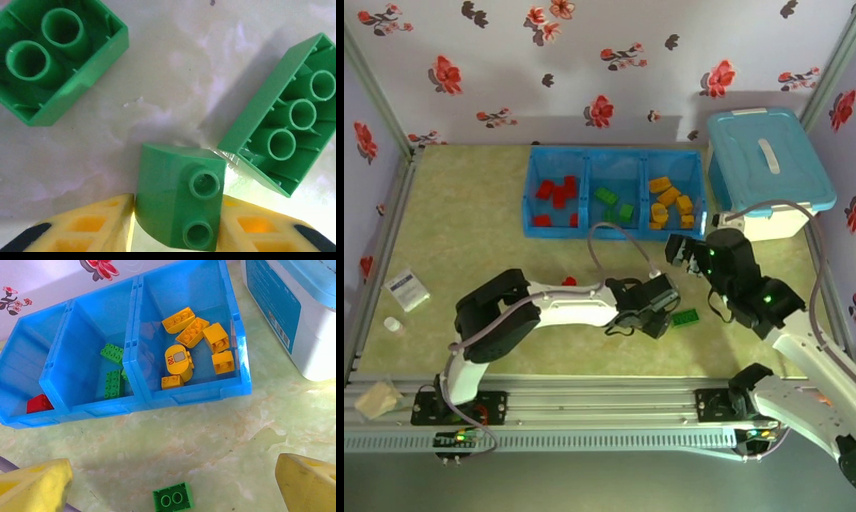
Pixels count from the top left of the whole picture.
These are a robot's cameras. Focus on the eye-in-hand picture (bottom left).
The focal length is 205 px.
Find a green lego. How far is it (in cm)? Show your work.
Position in the image: (173, 499)
Edges: (155, 502), (191, 494)
Size in pixels = sqrt((191 - 155)**2 + (502 - 494)**2) = 37 px
Real size ~ 5.0 cm
Depth = focal length * real size / size in pixels = 205 * 5.0 / 37 = 27.7 cm
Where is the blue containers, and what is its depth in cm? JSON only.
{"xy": [194, 394], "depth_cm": 29.4}
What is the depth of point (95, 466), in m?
0.347
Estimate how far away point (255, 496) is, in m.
0.254
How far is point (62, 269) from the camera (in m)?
0.506
